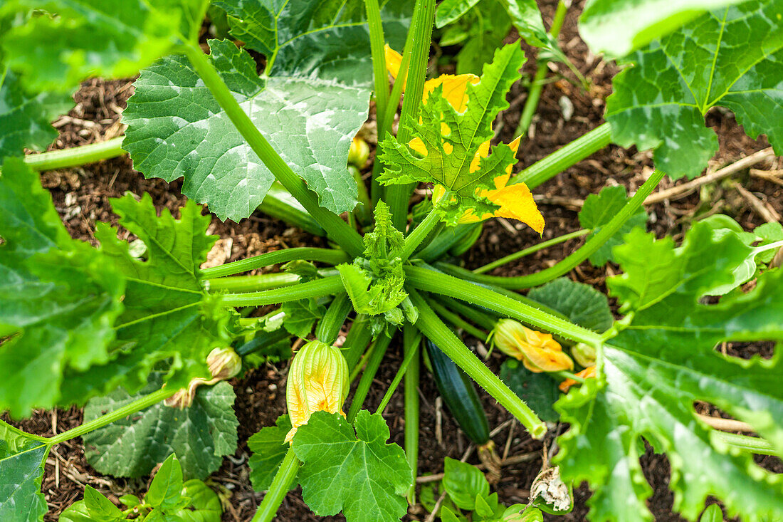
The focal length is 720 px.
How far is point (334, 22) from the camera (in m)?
0.774
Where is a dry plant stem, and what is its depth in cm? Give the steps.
Pixel: (710, 176)
Edges: (644, 203), (773, 151)
Apparent size = sqrt((773 - 644)^2 + (203 - 151)^2) = 139 px
Actual size ≈ 17.9 cm
Depth = focal length * actual size / apparent size = 720 * 17.9 / 139 = 92.7 cm
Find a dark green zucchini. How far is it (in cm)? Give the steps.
Pixel: (459, 395)
Edges: (428, 340), (485, 444)
Apparent size = sqrt((485 - 428)^2 + (444 - 340)^2) = 119 px
Actual size ≈ 13.3 cm
Depth = focal length * actual size / apparent size = 720 * 13.3 / 119 = 80.5 cm
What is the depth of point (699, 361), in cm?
53.8
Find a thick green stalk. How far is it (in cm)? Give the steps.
Pixel: (582, 249)
Edges: (479, 282), (664, 174)
Apparent size = sqrt((664 - 479)^2 + (282 - 174)^2) = 214 px
Actual size ≈ 22.2 cm
Depth = focal length * actual size / apparent size = 720 * 22.2 / 214 = 74.7 cm
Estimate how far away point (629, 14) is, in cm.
47.3
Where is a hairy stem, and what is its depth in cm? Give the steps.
Pixel: (271, 154)
Edges: (181, 47), (355, 254)
Apparent size = sqrt((355 - 181)^2 + (254 - 47)^2) = 270 px
Actual size ≈ 23.4 cm
Depth = focal length * actual size / apparent size = 720 * 23.4 / 270 = 62.4 cm
